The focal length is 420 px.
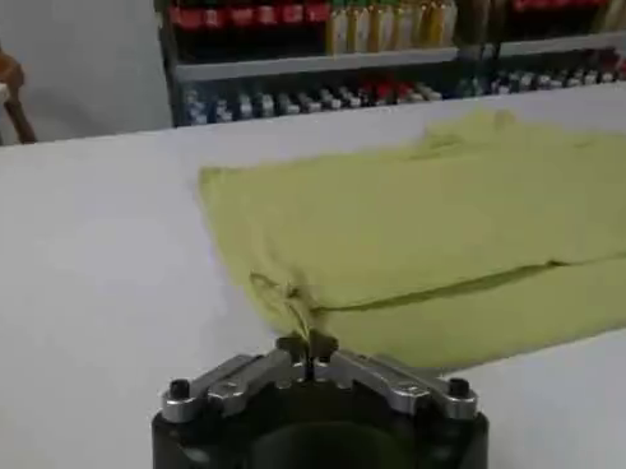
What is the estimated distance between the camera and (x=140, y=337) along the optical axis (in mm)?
253

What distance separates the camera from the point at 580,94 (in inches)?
27.19

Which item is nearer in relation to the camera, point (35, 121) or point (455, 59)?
point (455, 59)

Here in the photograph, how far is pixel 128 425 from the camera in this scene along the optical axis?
20.3 centimetres

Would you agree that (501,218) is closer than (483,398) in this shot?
No

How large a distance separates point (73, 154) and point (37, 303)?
281mm

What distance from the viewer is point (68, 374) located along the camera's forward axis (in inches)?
8.96

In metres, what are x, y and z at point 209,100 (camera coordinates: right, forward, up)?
(-0.353, 1.414, 0.458)

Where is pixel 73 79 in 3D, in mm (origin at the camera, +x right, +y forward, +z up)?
(-953, 1602, 617)

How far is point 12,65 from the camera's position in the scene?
3.879ft

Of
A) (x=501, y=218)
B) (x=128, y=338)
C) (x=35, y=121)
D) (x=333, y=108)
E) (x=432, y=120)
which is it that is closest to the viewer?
(x=128, y=338)

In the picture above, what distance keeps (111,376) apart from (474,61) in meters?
1.429

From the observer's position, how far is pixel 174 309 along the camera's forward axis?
27.4cm

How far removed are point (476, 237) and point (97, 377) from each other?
0.954 ft

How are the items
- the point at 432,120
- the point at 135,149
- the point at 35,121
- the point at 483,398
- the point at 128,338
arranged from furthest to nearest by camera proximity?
the point at 35,121, the point at 432,120, the point at 135,149, the point at 128,338, the point at 483,398

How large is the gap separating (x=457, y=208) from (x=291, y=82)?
4.143 ft

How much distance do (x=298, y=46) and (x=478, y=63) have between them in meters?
0.564

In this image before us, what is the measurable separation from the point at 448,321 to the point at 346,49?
3.969 feet

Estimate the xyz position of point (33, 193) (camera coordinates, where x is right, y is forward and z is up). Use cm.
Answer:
(-28.6, 40.8, 4.3)

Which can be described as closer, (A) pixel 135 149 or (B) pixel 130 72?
(A) pixel 135 149

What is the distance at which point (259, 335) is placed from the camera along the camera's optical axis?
0.256 metres

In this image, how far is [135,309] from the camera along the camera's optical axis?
0.896 ft

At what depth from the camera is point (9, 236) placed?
34.4 cm
